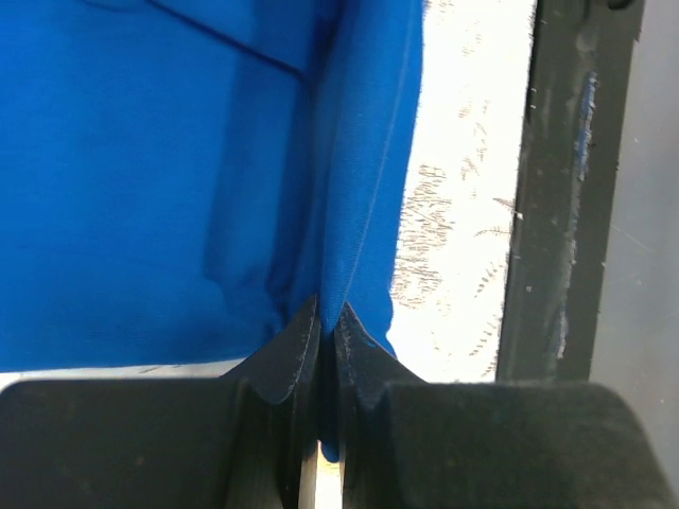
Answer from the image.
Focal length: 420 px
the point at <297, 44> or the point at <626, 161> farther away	The point at <626, 161>
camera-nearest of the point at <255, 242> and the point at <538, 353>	The point at <255, 242>
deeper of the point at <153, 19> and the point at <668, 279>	The point at <668, 279>
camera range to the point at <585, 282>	32.1 centimetres
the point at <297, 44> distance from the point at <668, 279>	44.6 centimetres
